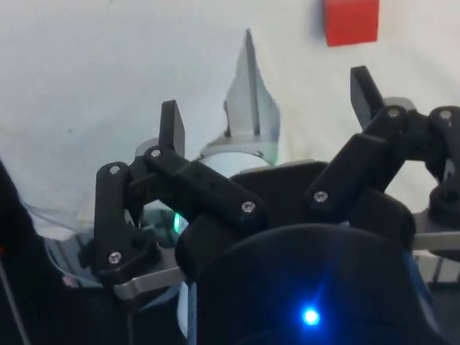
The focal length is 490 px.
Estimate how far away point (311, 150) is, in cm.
66.2
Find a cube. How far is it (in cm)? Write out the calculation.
Location: (349, 12)
Opposite edges: (322, 15), (378, 9)
Size in the image = sqrt((378 - 322)^2 + (15 - 9)^2) = 56 px
Actual size ≈ 5.5 cm
Distance = focal length * actual size / size in the image = 490 * 5.5 / 56 = 48.1 cm
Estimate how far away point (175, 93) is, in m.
0.622
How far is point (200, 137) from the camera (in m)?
0.641
